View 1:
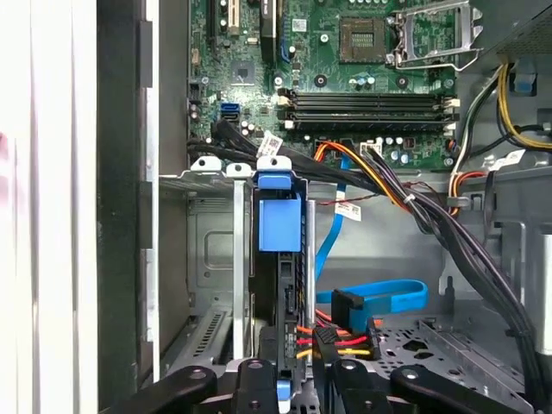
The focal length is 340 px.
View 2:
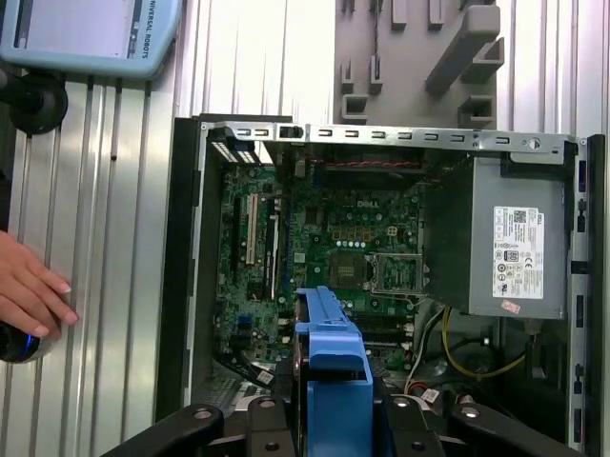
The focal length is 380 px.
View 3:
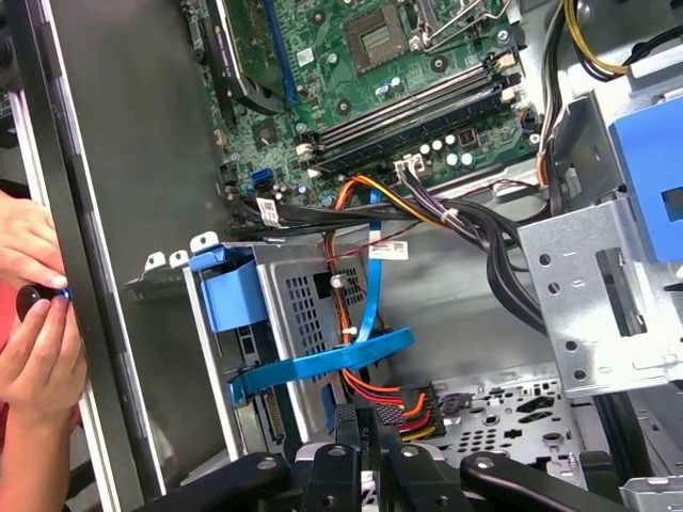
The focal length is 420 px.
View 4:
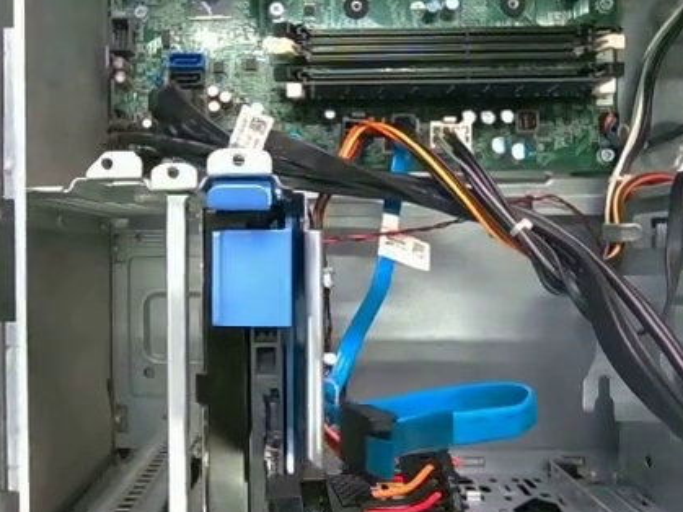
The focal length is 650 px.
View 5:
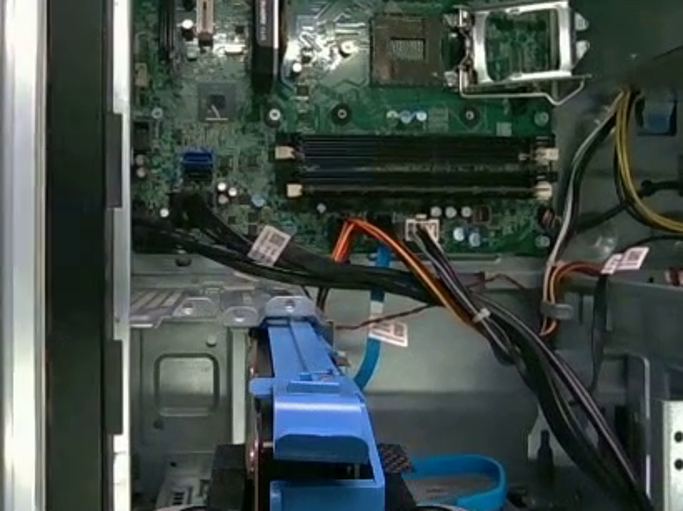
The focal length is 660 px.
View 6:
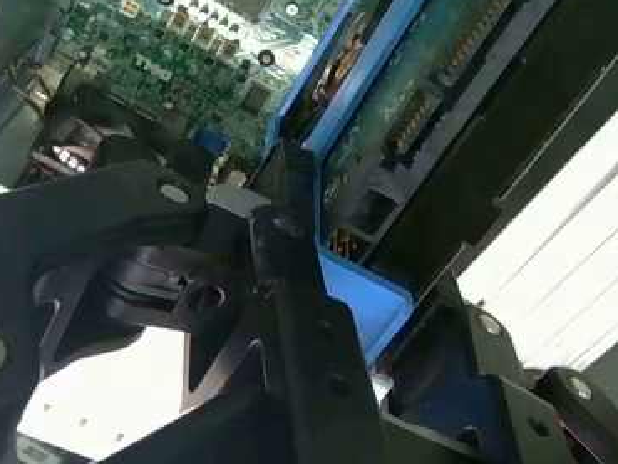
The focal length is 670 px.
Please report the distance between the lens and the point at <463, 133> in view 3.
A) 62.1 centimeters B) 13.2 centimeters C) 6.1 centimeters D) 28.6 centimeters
D)
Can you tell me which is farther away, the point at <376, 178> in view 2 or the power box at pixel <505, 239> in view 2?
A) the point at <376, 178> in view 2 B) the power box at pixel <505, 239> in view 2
A)
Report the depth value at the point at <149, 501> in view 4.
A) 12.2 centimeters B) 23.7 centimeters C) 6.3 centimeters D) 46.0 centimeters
B)
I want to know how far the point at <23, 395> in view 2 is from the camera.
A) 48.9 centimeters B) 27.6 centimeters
A)
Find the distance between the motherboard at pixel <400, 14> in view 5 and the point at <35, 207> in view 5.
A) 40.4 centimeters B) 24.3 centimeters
B)
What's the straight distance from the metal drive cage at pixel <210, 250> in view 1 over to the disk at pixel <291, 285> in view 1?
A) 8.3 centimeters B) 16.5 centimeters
B)
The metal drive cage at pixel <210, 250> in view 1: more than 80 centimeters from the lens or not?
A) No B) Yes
A)
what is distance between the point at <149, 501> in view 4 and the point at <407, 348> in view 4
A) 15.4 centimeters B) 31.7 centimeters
A)
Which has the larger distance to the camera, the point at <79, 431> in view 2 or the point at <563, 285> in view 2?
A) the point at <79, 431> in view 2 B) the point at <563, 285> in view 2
A)
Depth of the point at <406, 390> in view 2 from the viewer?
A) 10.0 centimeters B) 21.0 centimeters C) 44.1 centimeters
C)
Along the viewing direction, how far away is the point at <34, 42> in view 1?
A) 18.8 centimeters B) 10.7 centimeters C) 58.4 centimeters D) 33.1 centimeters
D)
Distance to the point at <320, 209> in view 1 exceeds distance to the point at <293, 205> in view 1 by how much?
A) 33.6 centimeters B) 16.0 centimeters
B)
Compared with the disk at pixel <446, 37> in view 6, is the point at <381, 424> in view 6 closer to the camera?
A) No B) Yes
B)
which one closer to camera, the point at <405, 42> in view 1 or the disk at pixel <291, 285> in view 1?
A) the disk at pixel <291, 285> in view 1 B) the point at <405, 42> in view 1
A)
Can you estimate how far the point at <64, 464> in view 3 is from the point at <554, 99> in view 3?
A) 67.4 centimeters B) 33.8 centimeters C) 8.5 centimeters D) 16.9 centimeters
A)
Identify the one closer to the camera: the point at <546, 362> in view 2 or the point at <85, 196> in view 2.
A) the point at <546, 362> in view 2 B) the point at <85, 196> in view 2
A)
